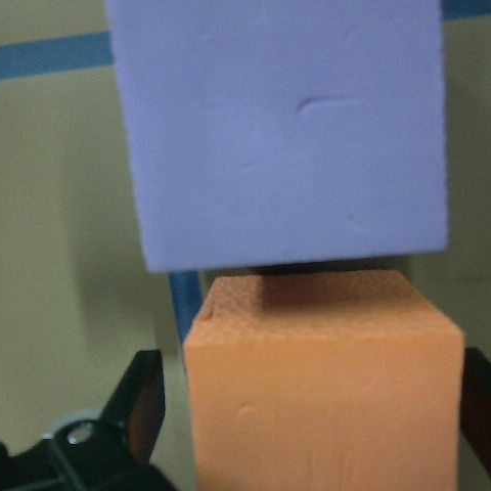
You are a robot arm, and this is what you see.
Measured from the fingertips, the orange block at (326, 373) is 60 millimeters away.
